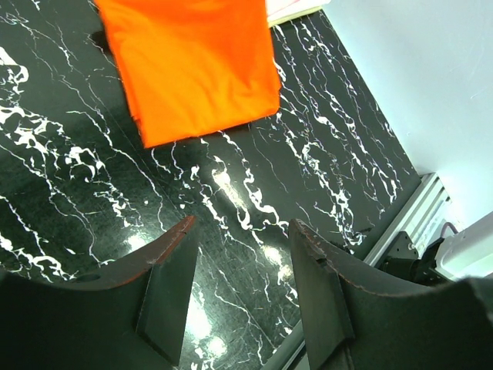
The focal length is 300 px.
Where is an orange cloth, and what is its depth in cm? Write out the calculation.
Location: (196, 58)
Opposite edges: (121, 74), (270, 39)
Span in pixels = √((270 − 121)² + (74 − 39)²) = 153 px
Actual span ≈ 20.2 cm
Distance from the camera = focal length × actual span / span in pixels = 300 × 20.2 / 153 = 39.6 cm
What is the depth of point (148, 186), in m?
0.398
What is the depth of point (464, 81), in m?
0.580
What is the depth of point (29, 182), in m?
0.335
